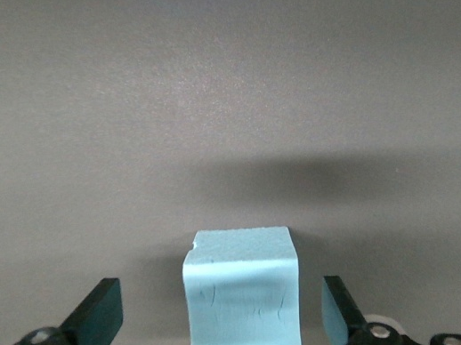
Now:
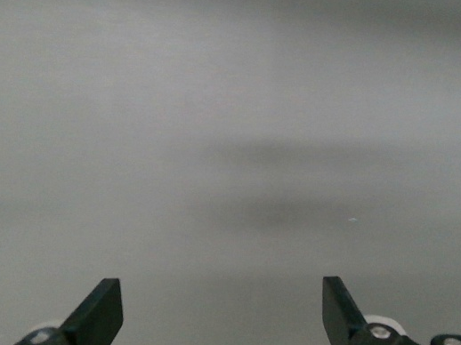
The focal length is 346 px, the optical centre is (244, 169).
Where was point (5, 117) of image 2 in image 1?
[2, 295]
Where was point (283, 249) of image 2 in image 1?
out of view
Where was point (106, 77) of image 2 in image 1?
[184, 202]
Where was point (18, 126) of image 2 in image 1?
[25, 309]
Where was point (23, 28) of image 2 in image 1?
[28, 128]
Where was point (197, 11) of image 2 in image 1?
[357, 51]
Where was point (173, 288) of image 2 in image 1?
out of view
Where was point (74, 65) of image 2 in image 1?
[122, 185]
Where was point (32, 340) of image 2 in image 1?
on the gripper
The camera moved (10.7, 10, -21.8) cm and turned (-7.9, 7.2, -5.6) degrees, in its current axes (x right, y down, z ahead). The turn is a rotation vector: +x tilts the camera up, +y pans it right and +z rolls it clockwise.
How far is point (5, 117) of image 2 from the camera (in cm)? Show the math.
Match in image 1: (2, 295)
Lens distortion: small
Without the rotation = (2, 295) rotated by (7.9, -7.2, 5.6) degrees = (-68, 226)
Shift in y = 226 - 117 = 109 px
Pixels from centre = 226 - 169 = 57 px
Depth = (focal length × move down - pixels from centre × move ahead) / shift = (346 × 10 - 57 × (-21.8)) / 109 = (3460 - (-1242.6)) / 109 = 4702.6 / 109 = 43.1 cm
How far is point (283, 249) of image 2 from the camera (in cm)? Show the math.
Match in image 1: out of view, so can't triangulate
Estimated depth ≈ 50.8 cm
